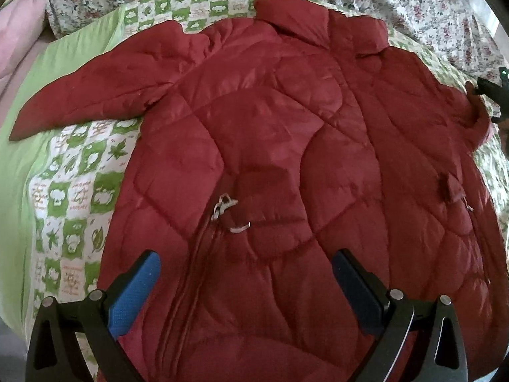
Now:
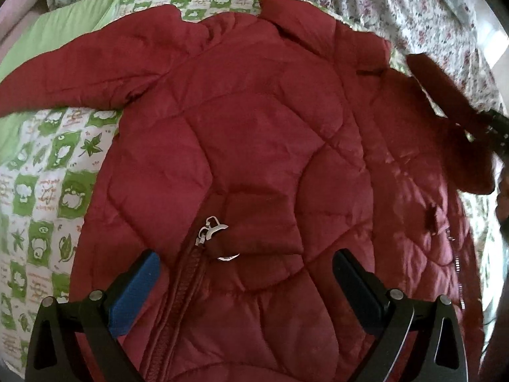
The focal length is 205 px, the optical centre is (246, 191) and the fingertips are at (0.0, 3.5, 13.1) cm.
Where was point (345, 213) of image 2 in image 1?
[351, 184]
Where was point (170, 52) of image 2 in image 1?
[178, 62]
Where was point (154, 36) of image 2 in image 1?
[161, 50]
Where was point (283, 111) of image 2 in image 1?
[282, 100]
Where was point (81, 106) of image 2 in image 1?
[105, 118]
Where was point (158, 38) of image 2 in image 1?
[165, 51]
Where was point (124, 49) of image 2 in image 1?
[137, 64]
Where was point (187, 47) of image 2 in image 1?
[192, 56]
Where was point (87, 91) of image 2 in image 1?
[108, 104]
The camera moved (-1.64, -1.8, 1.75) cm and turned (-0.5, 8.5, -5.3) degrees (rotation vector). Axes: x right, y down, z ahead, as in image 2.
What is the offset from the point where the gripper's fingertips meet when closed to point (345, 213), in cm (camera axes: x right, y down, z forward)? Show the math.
Match in image 1: (351, 184)
Lens distortion: large, but it mostly cancels out here
Corrected for the turn = (351, 184) rotated by (0.5, -8.5, 5.3) degrees = (315, 190)
Disparity in x = 315 - 345 = -30 px
Pixels from centre = 315 - 246 = 69 px
Depth = (focal length × move right - pixels from centre × move ahead) / disparity = (205 × (-1.64) - 69 × 1.75) / (-30) = (-336.2 - 120.75) / (-30) = -456.95 / (-30) = 15.2 cm
Right of the camera ≈ 8.0 cm
Down from the camera ≈ 1.7 cm
From the fingertips = (right, down, depth) - fingertips = (8.0, 1.7, 15.2) - (0.0, 3.5, 13.1) = (8.0, -1.8, 2.1) cm
Is that point where the fingertips would close? no
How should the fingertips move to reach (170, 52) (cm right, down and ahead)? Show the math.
Match in image 1: (178, 62)
Lens distortion: too large to triangulate
Estimated depth ≈ 16.2 cm
Right of the camera ≈ -7.7 cm
Down from the camera ≈ -14.0 cm
From the fingertips = (right, down, depth) - fingertips = (-7.7, -14.0, 16.2) - (0.0, 3.5, 13.1) = (-7.7, -17.5, 3.1) cm
Is that point where the fingertips would close? no
